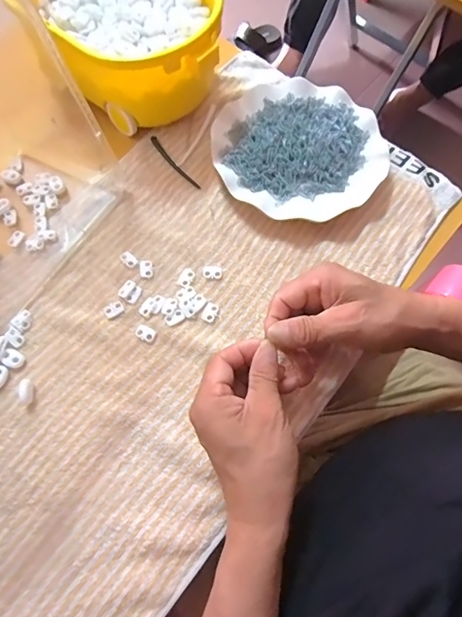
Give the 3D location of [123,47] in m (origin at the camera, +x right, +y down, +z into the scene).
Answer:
(-0.110, -0.267, 0.425)

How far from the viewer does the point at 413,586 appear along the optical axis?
0.240 metres

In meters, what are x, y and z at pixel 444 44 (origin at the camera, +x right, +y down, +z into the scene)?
(0.527, -0.651, 1.008)

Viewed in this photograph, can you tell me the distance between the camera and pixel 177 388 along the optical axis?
0.375 m

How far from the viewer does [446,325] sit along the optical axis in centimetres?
30.3

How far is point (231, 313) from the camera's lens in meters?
0.400

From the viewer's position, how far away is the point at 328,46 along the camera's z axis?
4.088 feet

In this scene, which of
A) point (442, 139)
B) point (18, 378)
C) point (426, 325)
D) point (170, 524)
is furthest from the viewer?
point (442, 139)

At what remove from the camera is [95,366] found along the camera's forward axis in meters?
0.381

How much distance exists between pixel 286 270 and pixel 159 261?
129 mm

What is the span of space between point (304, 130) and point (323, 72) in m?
0.994

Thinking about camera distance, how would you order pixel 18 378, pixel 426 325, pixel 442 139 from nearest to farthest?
pixel 426 325, pixel 18 378, pixel 442 139

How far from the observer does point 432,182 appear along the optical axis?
44.7 centimetres

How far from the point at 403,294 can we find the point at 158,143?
0.317 meters

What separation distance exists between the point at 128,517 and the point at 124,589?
0.049 m

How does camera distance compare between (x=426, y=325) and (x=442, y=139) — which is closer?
(x=426, y=325)

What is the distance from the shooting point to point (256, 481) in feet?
0.874

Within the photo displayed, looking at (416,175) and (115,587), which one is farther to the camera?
(416,175)

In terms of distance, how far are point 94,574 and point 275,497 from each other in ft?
0.553

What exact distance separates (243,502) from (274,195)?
299 millimetres

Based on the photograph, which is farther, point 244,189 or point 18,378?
point 244,189

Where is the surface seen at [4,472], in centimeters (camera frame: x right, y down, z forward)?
(-19.1, 13.8, 35.1)

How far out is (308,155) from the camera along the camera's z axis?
446 mm
